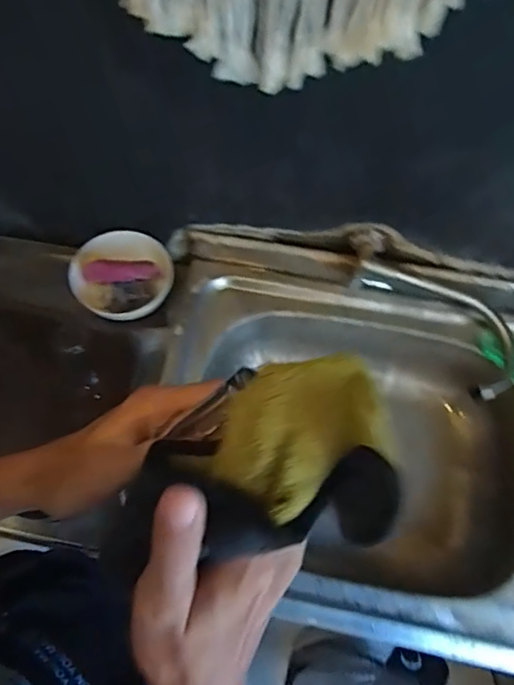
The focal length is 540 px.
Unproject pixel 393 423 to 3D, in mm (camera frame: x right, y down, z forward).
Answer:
(225, 141, 915)

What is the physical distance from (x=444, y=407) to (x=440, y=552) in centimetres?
22.0

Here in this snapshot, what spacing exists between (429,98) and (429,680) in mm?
943

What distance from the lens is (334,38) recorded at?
467 mm

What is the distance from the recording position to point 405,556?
31.62 inches

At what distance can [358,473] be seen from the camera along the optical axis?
0.23 m

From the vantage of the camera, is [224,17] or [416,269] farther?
[416,269]

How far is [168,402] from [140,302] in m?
0.54

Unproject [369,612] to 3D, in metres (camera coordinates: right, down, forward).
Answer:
(0.134, 0.329, 0.641)

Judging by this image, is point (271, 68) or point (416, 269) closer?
point (271, 68)

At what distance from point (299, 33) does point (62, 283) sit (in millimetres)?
543

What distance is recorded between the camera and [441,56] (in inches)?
22.28

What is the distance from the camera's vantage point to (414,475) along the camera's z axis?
2.903 ft

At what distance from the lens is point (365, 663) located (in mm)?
1201

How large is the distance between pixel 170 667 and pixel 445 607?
0.54m

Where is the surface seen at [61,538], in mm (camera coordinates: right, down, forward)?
(-262, 263, 683)

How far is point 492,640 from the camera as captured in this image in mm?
636

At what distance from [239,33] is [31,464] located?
397 millimetres

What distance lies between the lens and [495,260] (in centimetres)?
79.2

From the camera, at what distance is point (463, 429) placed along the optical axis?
0.86 m
